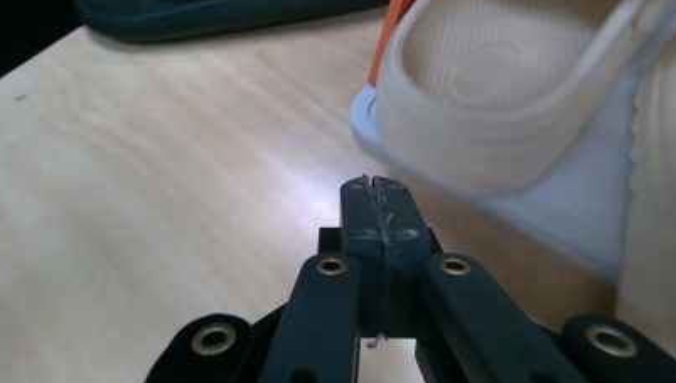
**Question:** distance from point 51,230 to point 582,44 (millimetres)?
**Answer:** 281 mm

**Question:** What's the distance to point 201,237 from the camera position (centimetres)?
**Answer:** 18.7 cm

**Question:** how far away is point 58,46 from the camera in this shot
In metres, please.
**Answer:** 0.296 m

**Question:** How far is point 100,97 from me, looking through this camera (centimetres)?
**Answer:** 25.6 cm

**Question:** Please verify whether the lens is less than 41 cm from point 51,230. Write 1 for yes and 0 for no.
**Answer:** 1

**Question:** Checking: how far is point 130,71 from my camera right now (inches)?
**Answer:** 10.4 in

